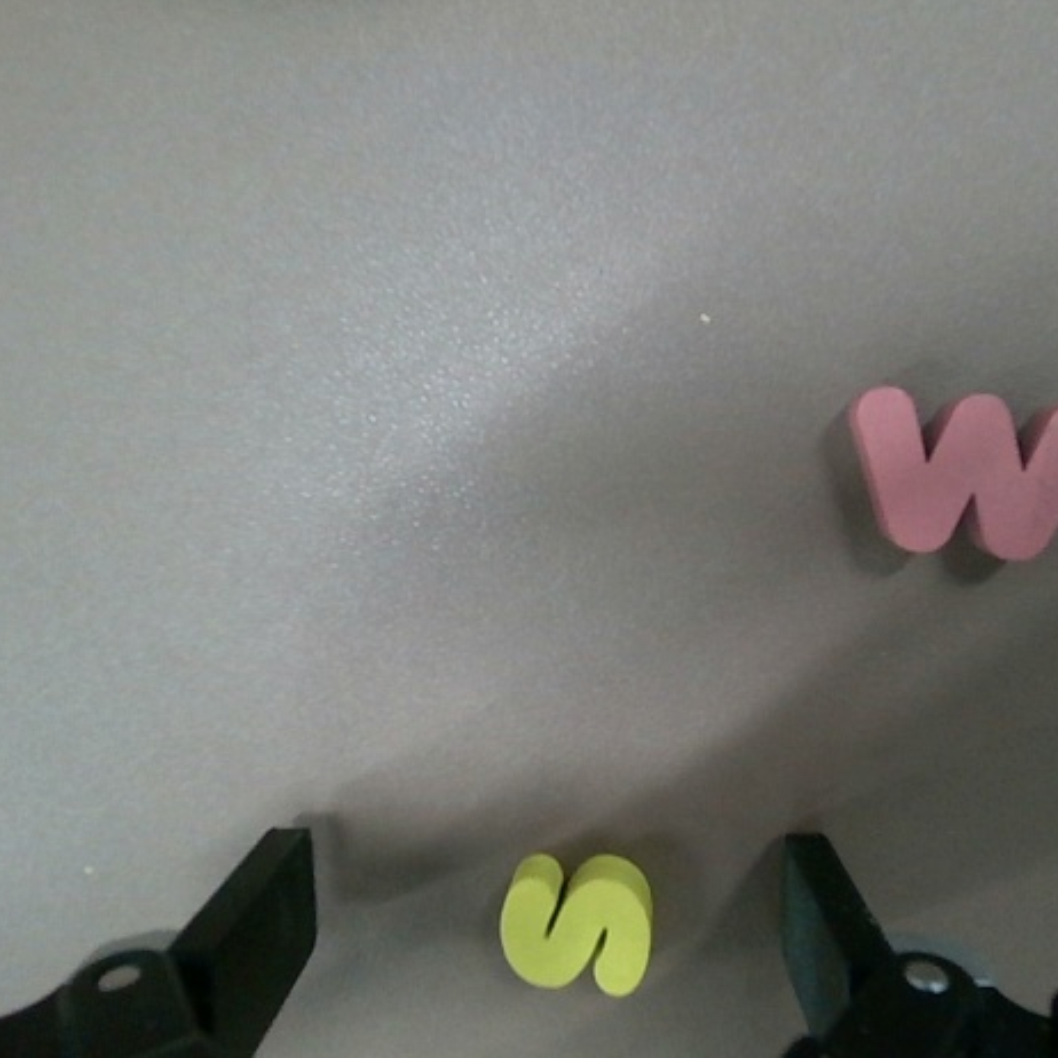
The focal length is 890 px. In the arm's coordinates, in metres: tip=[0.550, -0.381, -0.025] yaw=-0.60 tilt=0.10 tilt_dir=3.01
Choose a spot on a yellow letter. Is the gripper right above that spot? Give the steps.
Yellow letter: pixel (553, 937)
Going straight down, the gripper lands at: (546, 853)
Offset right in the image ≈ 0.004 m
Offset up in the image ≈ -0.004 m
Image right, in the arm's axes = (cos(yaw), sin(yaw)) = (cos(-0.60), sin(-0.60)) = (0.825, -0.565)
Image up, in the arm's axes = (-sin(yaw), cos(yaw)) = (0.565, 0.825)
Move = offset right × image right + offset up × image up = 0.004 × (0.825, -0.565) + (-0.004) × (0.565, 0.825) = (0.001, -0.006) m
Goal = tip + move = (0.550, -0.381) + (0.001, -0.006) = (0.551, -0.387) m
Distance to move = √(0.001² + (-0.006)²) = 0.006 m
Lined up (within 0.02 m)? 0.006 < 0.02, so yes
